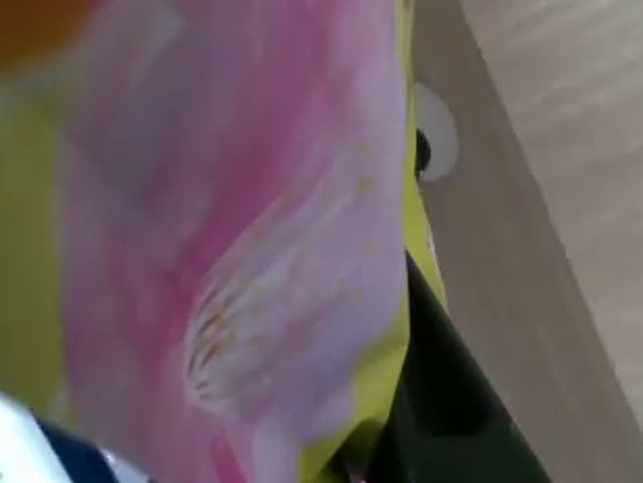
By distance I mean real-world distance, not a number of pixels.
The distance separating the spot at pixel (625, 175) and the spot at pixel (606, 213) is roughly 0.023 m.
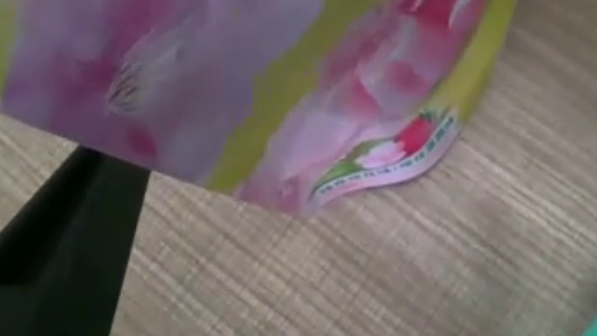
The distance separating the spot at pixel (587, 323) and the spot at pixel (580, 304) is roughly 0.006 m.
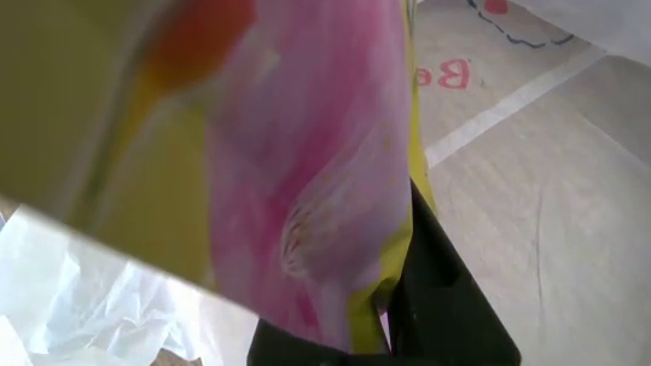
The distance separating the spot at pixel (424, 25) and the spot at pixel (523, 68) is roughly 0.056 m.
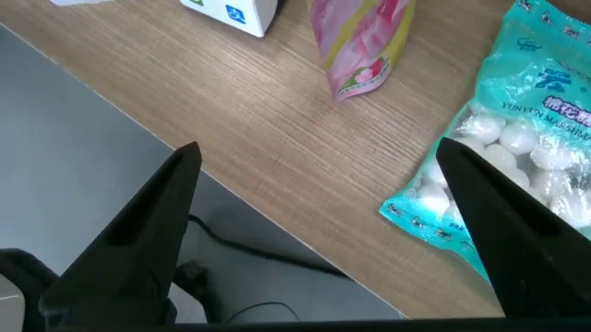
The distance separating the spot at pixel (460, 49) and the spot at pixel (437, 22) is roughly 0.033 m.
